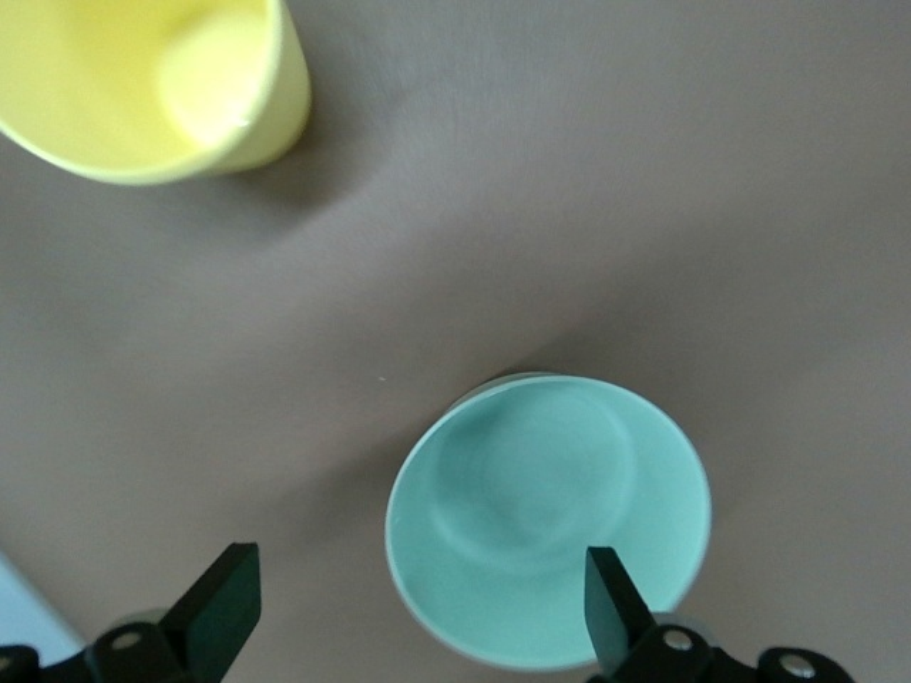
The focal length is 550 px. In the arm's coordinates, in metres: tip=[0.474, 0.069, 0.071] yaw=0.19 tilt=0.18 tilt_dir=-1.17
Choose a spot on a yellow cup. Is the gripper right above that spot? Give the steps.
Yellow cup: pixel (124, 91)
Spot straight below the gripper: (428, 456)
Error right in the picture ≈ -0.091 m
Error up in the picture ≈ 0.138 m
Picture right, in the arm's axes = (cos(yaw), sin(yaw)) = (cos(0.19), sin(0.19)) = (0.982, 0.189)
Picture up, in the arm's axes = (-sin(yaw), cos(yaw)) = (-0.189, 0.982)
Move = error right × picture right + error up × picture up = -0.091 × (0.982, 0.189) + 0.138 × (-0.189, 0.982) = (-0.115, 0.118) m
New position = tip + move = (0.474, 0.069) + (-0.115, 0.118) = (0.359, 0.187) m
Length of the move = √((-0.115)² + 0.118²) = 0.165 m
Lined up (within 0.02 m)? 0.165 ≥ 0.02, so no
